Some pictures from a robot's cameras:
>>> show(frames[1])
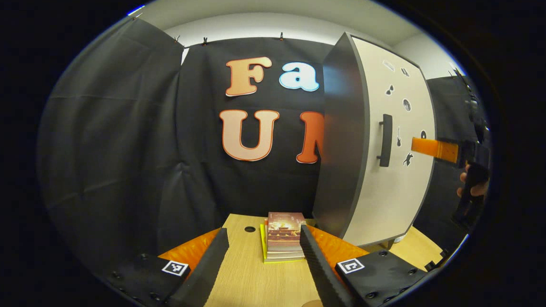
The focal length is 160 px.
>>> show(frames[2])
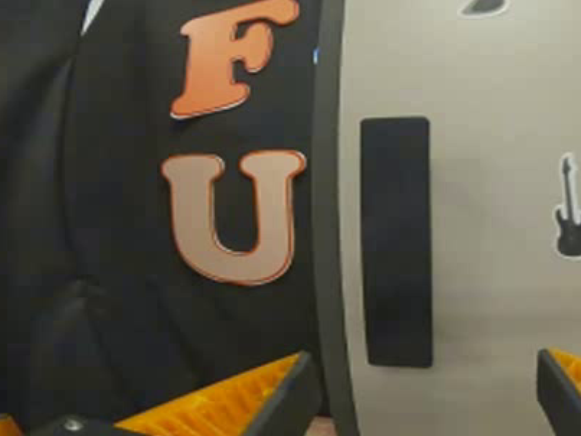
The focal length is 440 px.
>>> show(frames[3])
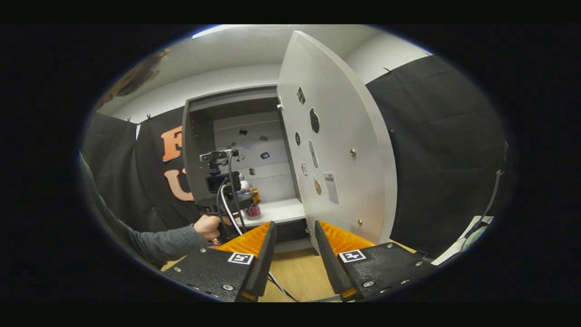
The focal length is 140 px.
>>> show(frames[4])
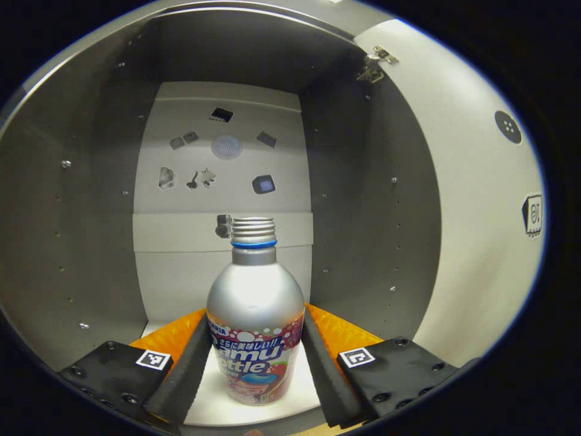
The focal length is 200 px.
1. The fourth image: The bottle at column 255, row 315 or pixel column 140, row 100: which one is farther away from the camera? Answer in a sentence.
Pixel column 140, row 100 is the more distant one.
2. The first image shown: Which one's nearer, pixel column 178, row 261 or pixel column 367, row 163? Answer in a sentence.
Pixel column 178, row 261 is closest.
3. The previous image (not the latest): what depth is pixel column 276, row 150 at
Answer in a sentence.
Pixel column 276, row 150 sits about 857 millimeters away.
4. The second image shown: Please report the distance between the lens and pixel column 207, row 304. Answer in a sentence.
That's 1014 millimeters.
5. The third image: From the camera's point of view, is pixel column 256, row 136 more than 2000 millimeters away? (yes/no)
no
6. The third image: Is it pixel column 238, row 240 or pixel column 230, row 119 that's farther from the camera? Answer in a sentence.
Pixel column 230, row 119 lies farther out.
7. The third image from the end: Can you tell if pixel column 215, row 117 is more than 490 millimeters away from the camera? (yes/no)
yes
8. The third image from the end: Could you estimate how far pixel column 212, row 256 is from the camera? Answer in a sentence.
It's about 986 millimeters away.
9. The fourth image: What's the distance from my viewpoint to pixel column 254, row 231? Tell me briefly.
Around 108 millimeters.
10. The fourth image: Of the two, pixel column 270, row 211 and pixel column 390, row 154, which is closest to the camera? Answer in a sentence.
Pixel column 390, row 154 is in front.
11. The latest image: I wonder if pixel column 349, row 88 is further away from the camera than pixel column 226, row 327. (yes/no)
yes
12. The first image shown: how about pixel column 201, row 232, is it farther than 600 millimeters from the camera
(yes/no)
yes
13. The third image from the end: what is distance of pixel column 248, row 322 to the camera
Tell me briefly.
987 millimeters or so.
